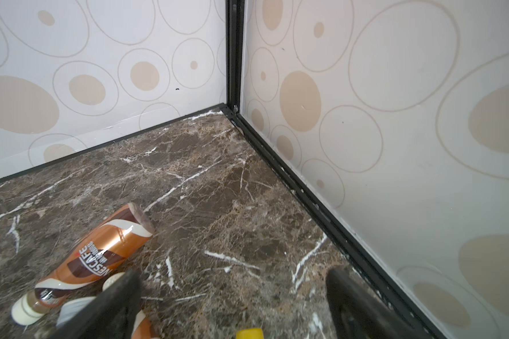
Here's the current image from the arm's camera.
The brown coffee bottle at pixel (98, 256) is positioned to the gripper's left.
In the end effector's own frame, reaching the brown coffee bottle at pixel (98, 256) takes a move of 164 mm left, 107 mm down and 107 mm forward.
